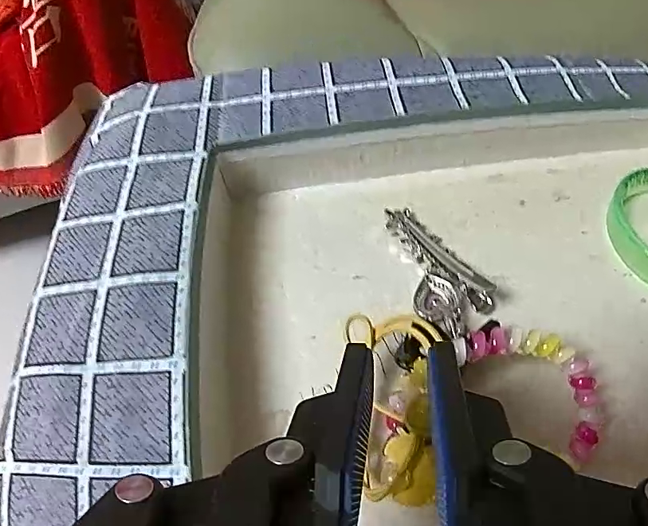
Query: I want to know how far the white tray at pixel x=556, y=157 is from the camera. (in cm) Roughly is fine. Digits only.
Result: 23
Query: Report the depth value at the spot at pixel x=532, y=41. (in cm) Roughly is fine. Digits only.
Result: 50
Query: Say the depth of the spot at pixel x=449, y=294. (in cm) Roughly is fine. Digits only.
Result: 18
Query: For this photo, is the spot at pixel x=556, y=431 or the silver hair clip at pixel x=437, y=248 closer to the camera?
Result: spot at pixel x=556, y=431
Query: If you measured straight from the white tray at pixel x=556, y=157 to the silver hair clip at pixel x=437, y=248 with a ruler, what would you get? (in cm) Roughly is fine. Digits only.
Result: 9
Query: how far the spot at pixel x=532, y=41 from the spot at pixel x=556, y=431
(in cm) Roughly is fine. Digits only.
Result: 50
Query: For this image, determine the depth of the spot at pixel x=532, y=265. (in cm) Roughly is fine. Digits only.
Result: 19
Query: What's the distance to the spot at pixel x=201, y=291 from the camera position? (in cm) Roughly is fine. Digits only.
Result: 17
